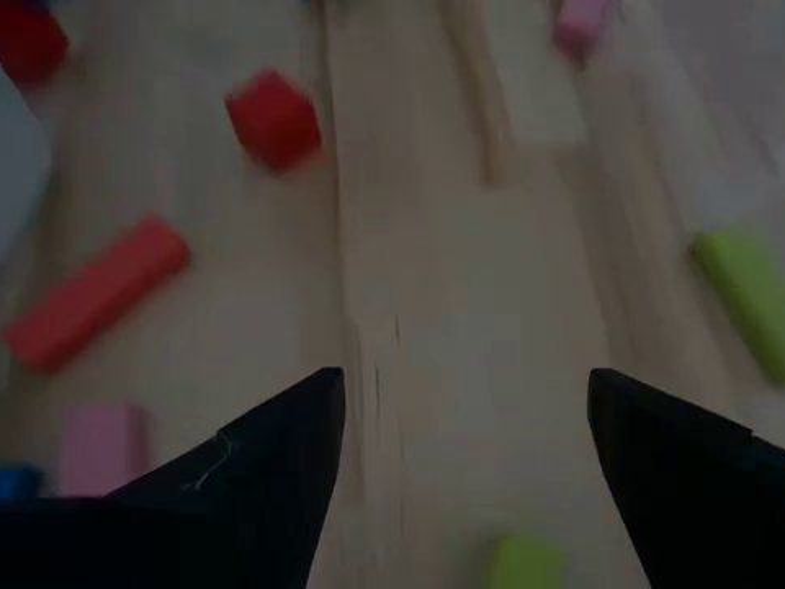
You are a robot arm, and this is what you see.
Prompt: If the red block at (85, 303) were slid straight up to the top edge of the photo, would it still be in the right half?
(A) yes
(B) no
Response: B

Prompt: As a diptych made by cutting this image in two, which panel omits the red block at (85, 303), left or right?
(A) right
(B) left
Response: A

